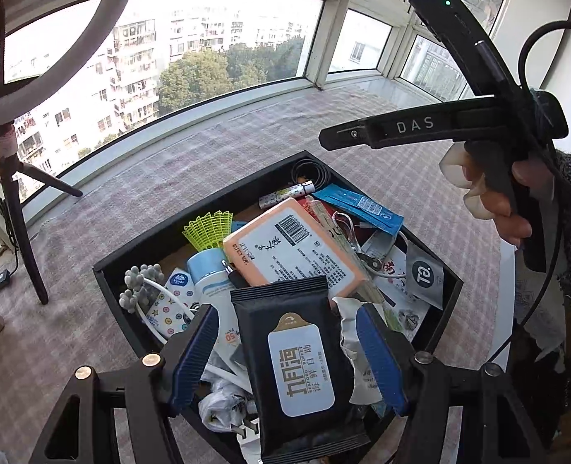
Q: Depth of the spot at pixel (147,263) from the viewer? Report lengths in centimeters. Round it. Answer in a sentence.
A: The spot at pixel (147,263) appears at a camera distance of 27 centimetres.
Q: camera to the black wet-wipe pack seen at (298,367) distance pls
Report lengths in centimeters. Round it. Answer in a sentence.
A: The black wet-wipe pack seen at (298,367) is at a depth of 17 centimetres.
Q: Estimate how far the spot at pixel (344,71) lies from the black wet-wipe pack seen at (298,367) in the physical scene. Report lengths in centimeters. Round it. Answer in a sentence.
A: The vector from the black wet-wipe pack seen at (298,367) to the spot at pixel (344,71) has a length of 109 centimetres.
